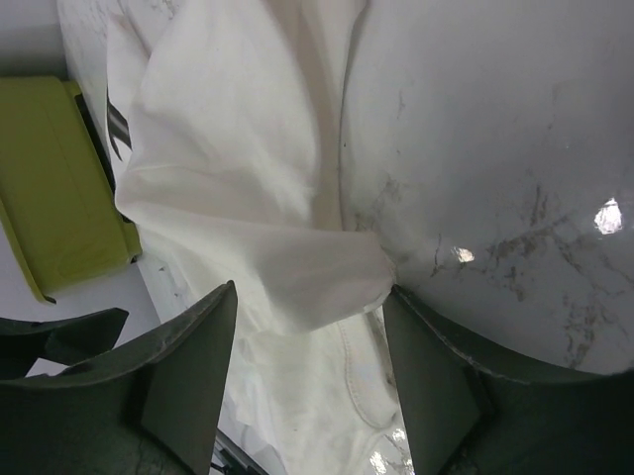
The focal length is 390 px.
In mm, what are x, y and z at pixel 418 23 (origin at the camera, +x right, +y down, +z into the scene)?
(28, -59, 104)

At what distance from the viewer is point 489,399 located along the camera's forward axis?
0.060 metres

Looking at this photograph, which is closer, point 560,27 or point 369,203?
point 560,27

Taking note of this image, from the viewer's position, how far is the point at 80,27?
1.581 feet

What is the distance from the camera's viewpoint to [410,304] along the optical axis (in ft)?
0.385

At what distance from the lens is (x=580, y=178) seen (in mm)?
85

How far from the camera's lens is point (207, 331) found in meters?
0.106

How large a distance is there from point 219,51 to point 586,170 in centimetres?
16.5

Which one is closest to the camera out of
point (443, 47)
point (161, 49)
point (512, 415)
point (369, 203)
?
point (512, 415)

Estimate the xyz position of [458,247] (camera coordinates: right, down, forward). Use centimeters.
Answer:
(4.4, 0.3, 11.9)

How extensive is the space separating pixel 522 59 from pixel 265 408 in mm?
344

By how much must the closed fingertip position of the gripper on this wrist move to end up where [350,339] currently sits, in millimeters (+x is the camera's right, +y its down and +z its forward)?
(18, 27, 33)

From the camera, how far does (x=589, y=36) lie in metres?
0.075

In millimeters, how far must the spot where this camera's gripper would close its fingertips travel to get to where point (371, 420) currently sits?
77

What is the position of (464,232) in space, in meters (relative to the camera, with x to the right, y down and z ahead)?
(0.044, -0.002, 0.115)

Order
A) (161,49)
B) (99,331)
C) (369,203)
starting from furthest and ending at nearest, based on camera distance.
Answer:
1. (99,331)
2. (161,49)
3. (369,203)

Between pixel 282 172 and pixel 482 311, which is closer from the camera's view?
pixel 482 311

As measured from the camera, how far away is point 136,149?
0.231m

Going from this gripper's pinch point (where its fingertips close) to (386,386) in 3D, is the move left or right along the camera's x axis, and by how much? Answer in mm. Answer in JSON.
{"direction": "right", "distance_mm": 33}

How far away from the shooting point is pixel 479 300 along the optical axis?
4.65 inches

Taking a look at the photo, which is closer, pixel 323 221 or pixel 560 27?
pixel 560 27

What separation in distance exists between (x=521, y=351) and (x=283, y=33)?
5.33 inches

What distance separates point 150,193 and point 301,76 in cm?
11.3

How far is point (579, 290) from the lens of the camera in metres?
0.093

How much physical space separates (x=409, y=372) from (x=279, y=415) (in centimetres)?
15.3

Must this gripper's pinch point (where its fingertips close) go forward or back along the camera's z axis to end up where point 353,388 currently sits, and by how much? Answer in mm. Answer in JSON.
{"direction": "forward", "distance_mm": 36}
